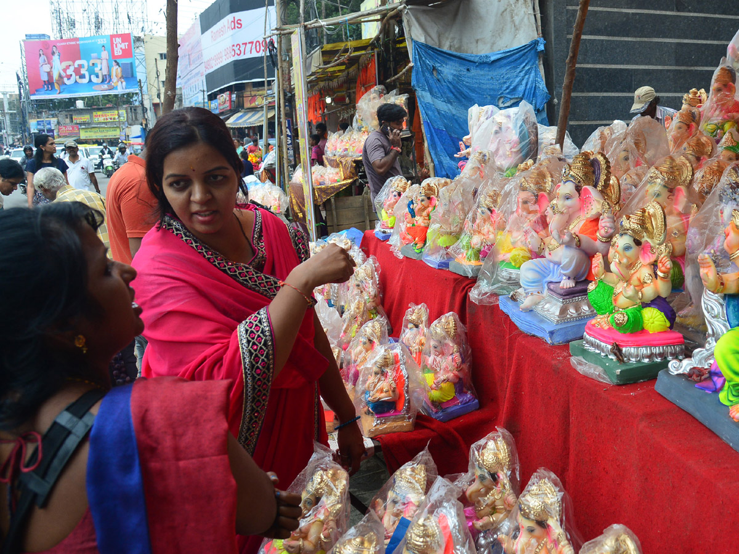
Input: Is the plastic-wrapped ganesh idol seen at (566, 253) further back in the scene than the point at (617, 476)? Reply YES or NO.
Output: YES
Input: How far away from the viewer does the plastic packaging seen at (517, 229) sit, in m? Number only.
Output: 2.259
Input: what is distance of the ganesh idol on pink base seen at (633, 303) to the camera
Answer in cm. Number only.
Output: 166.0
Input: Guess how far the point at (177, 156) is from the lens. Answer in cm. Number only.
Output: 148.5
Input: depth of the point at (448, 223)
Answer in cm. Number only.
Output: 273.7
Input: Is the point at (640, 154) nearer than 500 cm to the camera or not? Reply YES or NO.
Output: YES
